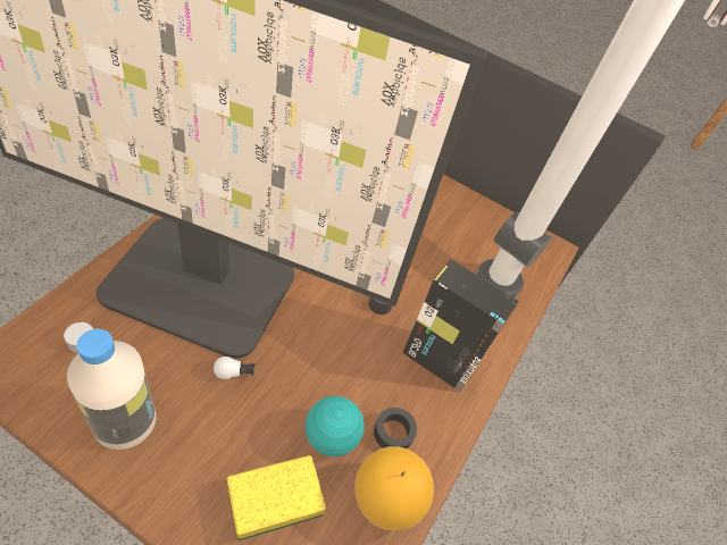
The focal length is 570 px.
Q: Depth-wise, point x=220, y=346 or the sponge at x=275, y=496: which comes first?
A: sponge at x=275, y=496
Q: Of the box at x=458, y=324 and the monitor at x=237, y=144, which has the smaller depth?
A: monitor
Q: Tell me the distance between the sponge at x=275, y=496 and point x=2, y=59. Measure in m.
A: 0.530
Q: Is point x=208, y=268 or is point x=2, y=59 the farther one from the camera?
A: point x=208, y=268
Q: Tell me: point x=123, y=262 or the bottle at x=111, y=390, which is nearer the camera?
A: bottle at x=111, y=390
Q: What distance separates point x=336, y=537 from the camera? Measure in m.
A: 0.609
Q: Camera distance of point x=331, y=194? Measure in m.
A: 0.568
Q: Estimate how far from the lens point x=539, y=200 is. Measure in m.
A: 0.697
